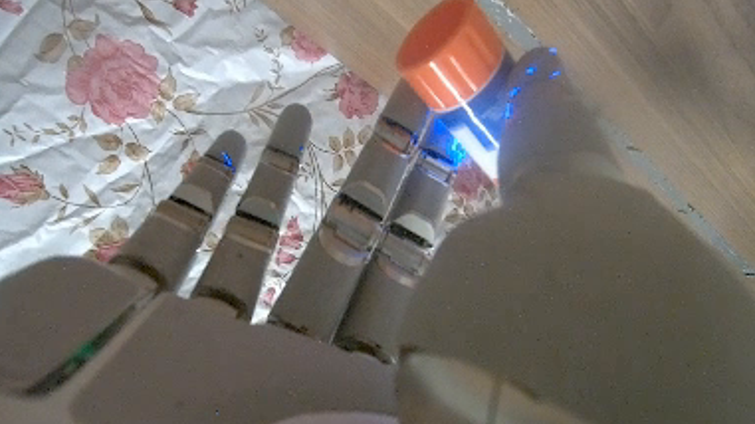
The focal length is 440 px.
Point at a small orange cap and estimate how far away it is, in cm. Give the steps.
Position in the image: (448, 58)
Edge pixels: (422, 16), (478, 90)
Size in the image = √((478 - 422)² + (90 - 16)²) = 93 px
True size ≈ 2.7 cm
Depth = focal length × true size / size in the image = 440 × 2.7 / 93 = 12.8 cm
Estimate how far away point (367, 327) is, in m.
0.11
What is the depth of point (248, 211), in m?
0.13
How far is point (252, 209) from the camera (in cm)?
12.8
